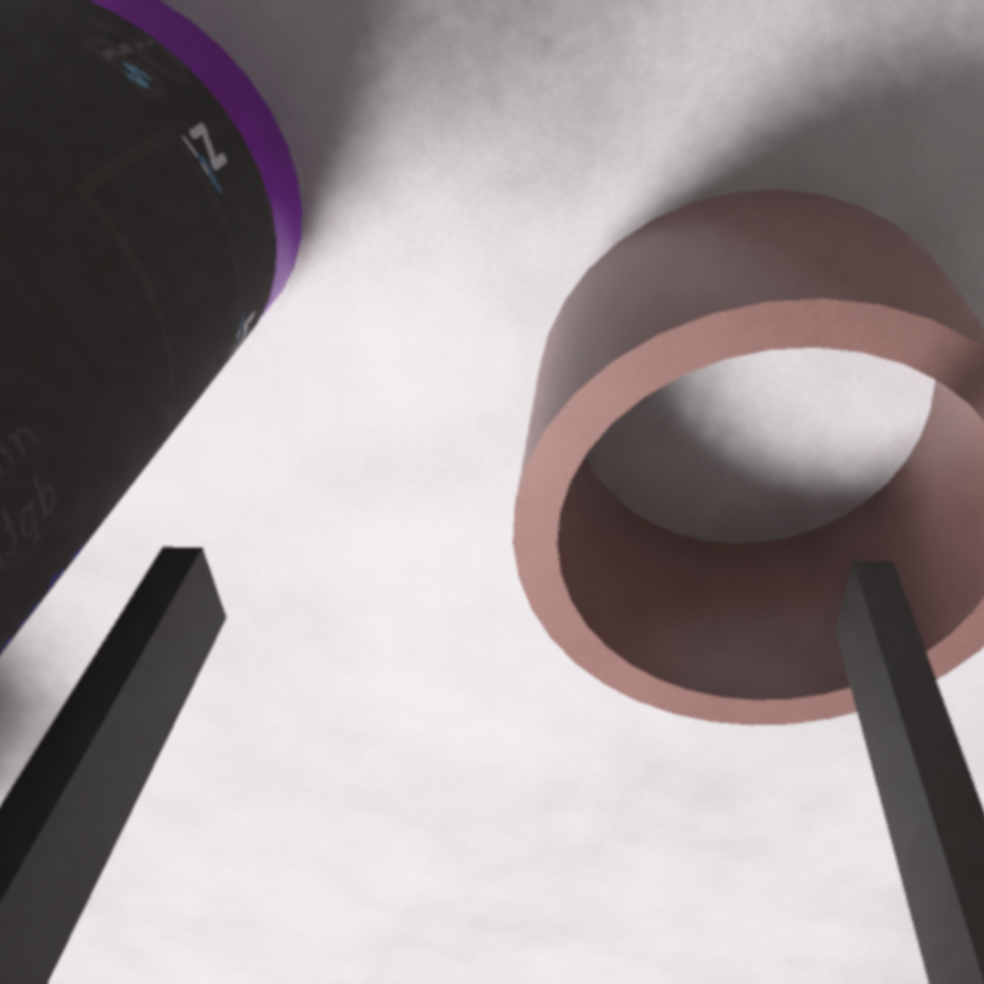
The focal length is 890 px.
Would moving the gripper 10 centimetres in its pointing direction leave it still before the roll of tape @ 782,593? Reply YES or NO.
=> NO
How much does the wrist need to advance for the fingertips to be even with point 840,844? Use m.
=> 0.069 metres
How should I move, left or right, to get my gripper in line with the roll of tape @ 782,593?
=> Right
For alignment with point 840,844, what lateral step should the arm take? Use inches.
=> 3.3 inches to the right
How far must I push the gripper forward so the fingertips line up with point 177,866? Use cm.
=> 7.2 centimetres
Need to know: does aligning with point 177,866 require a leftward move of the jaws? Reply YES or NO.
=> YES
